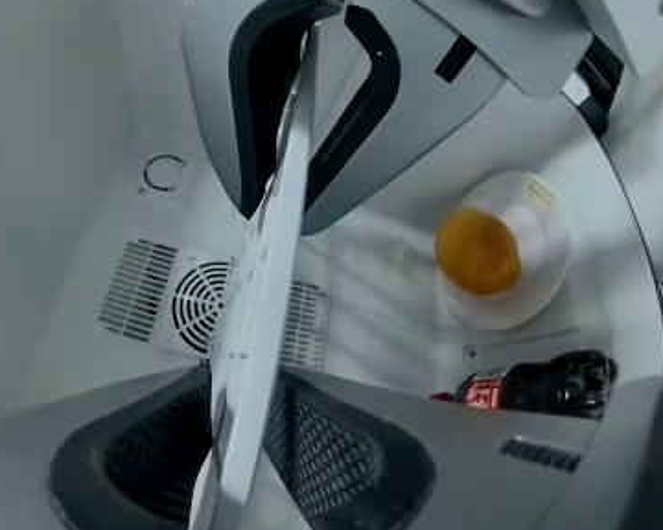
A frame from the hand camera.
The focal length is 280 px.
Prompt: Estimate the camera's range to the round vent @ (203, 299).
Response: roughly 0.213 m

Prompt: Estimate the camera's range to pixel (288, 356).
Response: roughly 0.237 m

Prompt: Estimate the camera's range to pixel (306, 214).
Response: roughly 0.108 m

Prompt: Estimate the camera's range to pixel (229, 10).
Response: roughly 0.055 m

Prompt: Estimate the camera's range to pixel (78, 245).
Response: roughly 0.170 m

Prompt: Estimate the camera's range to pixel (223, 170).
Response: roughly 0.095 m

